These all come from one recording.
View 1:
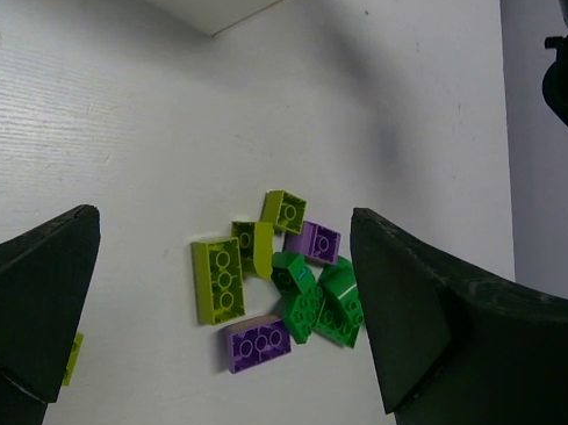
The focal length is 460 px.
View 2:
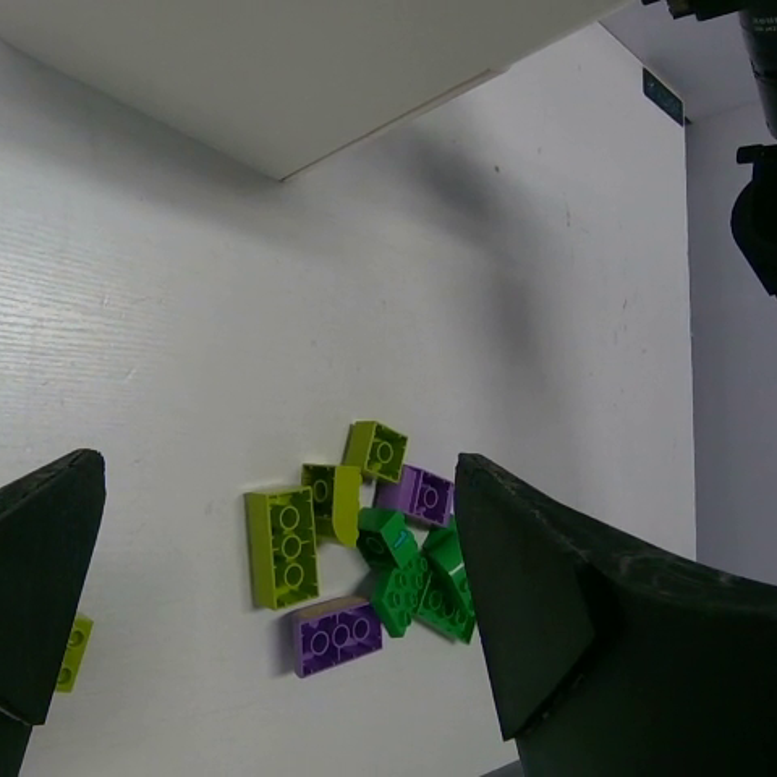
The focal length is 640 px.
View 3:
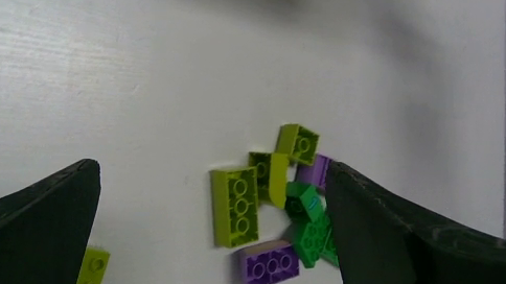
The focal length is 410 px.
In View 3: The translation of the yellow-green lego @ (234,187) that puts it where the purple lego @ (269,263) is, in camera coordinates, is 1.2 inches right, 2.8 inches down and 0.8 inches forward.
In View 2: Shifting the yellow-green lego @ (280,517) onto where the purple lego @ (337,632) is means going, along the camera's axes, 1.3 inches right, 2.9 inches down and 1.1 inches forward.
